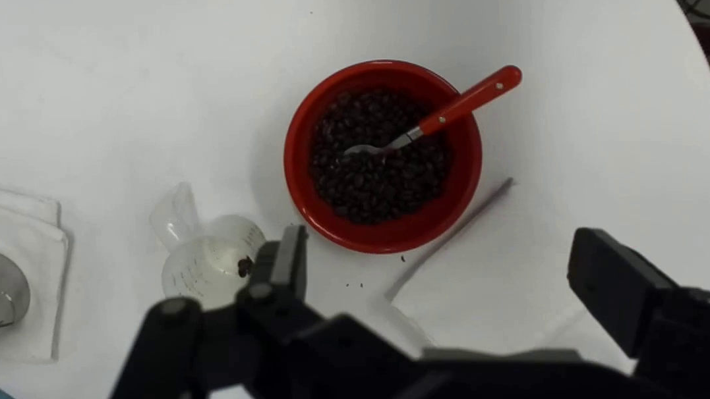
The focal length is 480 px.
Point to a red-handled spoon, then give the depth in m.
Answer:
(476, 96), 0.364 m

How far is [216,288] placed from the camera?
1.598 ft

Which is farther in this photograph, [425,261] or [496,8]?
[425,261]

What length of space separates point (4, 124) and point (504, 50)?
0.468 meters

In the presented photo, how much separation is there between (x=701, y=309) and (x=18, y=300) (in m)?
0.538

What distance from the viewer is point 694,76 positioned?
1.428ft

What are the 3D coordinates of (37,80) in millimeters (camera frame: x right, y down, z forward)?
(-292, -110, 437)

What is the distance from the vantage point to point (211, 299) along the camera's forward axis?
48.9 centimetres

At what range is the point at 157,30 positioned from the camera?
1.392ft

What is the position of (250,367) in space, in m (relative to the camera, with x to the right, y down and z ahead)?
(-0.025, 0.041, 0.117)

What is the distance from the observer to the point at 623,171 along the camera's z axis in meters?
0.459

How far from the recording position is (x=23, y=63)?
0.434 metres

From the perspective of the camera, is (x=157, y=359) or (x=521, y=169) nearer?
(x=157, y=359)

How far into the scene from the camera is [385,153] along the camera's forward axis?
0.430 metres

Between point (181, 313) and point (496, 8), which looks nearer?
point (181, 313)

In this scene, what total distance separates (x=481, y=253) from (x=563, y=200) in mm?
93

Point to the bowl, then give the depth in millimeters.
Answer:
[378, 238], 427 millimeters

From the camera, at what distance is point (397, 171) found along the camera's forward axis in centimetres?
43.7
